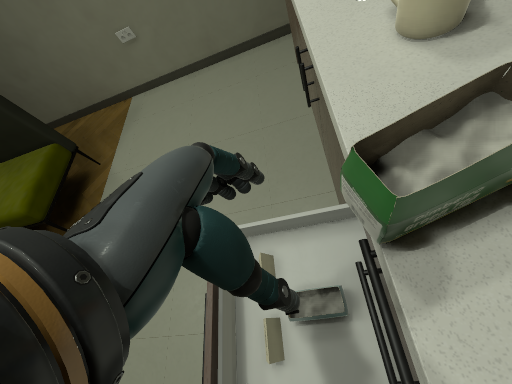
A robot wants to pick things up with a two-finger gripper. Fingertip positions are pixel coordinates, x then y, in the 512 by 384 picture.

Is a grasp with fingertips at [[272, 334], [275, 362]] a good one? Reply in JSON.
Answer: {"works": false, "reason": "finger_hits_object"}

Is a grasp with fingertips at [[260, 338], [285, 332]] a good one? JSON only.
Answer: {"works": true}

